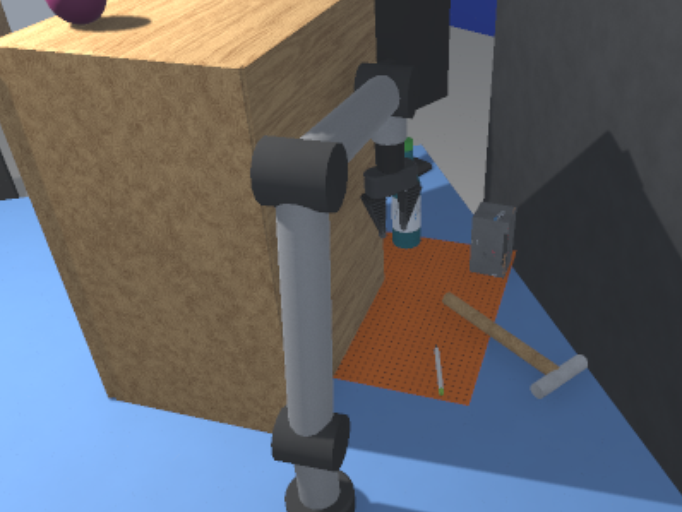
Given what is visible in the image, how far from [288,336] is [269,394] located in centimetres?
25.6

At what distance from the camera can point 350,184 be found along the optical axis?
1.062 meters

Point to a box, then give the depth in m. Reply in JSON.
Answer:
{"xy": [492, 238], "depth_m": 1.274}

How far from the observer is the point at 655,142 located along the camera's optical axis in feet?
3.713

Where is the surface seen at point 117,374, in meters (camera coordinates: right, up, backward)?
(-0.340, -0.182, -1.067)

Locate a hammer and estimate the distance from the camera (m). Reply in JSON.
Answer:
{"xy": [521, 350], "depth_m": 1.101}

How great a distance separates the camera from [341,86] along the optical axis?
970mm

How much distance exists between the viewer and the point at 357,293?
1176 millimetres

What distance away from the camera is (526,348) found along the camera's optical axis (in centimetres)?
109.9

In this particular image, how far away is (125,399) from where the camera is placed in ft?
3.604

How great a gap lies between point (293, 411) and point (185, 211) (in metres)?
0.271

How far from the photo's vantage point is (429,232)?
4.832 ft

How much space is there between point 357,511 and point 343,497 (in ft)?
0.127

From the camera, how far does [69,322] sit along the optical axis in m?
1.288

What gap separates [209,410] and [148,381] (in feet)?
0.338

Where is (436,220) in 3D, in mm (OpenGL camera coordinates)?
(214, 81, -1513)
